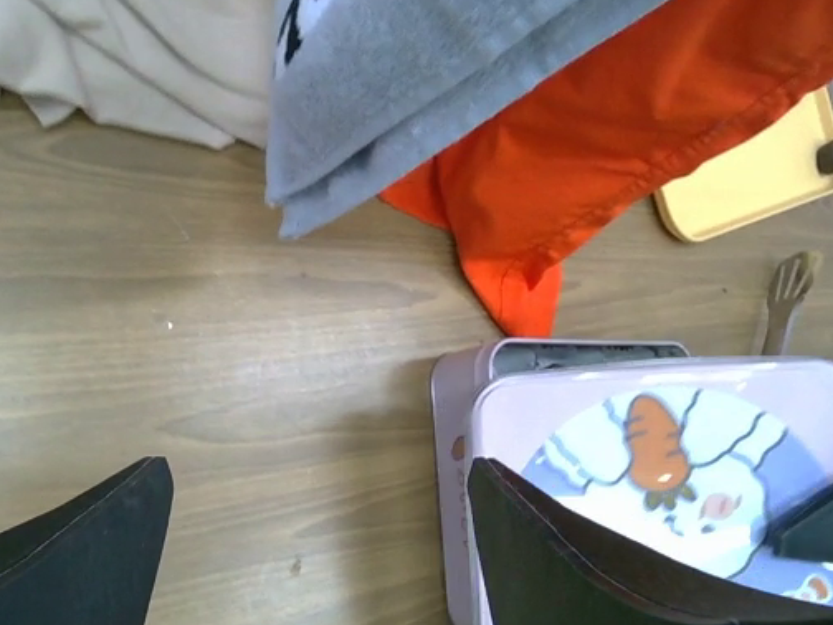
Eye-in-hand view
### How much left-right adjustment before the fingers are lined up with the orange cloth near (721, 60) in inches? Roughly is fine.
6 right

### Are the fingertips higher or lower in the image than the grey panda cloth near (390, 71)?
Lower

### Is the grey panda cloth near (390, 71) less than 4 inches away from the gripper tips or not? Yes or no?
No

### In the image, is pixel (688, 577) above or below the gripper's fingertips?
Below

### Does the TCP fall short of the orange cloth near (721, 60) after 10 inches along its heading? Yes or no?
No

